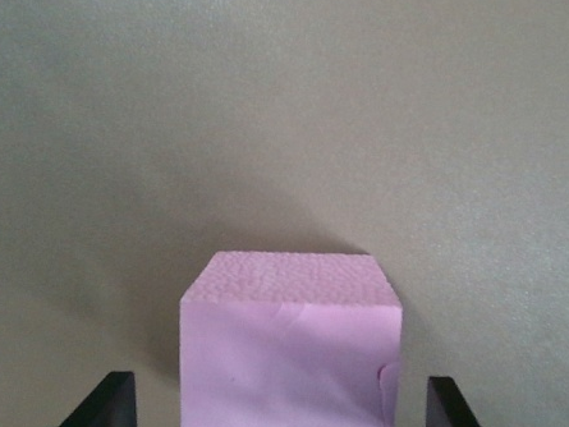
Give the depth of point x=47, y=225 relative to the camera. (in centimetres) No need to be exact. around 19 centimetres
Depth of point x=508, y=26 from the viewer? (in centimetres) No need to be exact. around 18 centimetres
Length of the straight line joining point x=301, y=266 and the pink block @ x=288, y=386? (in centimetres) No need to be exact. around 5 centimetres
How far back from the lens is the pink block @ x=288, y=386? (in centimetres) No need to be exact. around 14 centimetres
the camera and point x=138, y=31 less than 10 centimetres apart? no
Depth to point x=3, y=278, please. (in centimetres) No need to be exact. around 20 centimetres
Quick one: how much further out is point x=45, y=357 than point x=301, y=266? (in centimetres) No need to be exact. around 3 centimetres
